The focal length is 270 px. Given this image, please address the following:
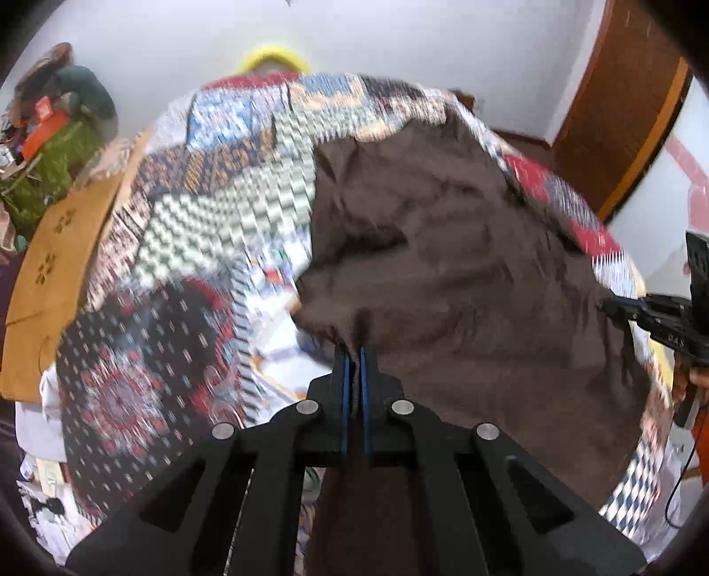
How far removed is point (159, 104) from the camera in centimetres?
86.3

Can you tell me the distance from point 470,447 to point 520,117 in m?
2.293

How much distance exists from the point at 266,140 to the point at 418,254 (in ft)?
1.174

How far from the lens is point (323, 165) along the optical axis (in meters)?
0.279

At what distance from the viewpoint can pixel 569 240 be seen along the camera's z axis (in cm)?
25.1

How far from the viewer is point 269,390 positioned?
0.550ft

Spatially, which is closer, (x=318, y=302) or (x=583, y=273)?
(x=318, y=302)

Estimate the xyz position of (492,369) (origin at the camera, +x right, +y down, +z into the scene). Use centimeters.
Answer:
(9.3, 5.7, 16.4)

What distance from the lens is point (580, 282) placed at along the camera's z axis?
0.744 feet

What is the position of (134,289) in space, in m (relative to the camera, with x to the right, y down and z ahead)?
(-0.237, 0.004, 0.220)

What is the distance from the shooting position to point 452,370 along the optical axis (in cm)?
15.9

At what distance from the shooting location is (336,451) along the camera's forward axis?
6.5cm

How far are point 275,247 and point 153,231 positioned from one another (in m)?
0.230

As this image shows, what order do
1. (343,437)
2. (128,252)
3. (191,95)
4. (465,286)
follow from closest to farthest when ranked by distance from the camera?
(343,437) < (465,286) < (128,252) < (191,95)

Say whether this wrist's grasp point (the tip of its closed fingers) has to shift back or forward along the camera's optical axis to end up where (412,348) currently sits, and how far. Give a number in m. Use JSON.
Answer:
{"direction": "forward", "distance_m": 0.033}

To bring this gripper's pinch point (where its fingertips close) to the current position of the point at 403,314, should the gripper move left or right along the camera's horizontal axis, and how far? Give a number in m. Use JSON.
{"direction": "right", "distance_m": 0.030}

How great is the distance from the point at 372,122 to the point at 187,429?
18.25 inches

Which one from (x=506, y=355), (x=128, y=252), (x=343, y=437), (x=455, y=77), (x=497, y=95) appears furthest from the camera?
(x=497, y=95)

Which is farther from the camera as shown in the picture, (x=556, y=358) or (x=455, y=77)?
(x=455, y=77)

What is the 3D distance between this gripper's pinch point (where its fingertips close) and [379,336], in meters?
0.033

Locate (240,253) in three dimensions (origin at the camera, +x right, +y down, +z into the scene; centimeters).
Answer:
(-10.9, -3.0, 24.1)

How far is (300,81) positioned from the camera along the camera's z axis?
500 mm

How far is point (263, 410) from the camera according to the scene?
6.24 inches

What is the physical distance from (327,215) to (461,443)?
20.9 cm

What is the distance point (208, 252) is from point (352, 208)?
6.51 inches

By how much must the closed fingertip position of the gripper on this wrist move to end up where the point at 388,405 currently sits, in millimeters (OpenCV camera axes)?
(10, 2, -52)
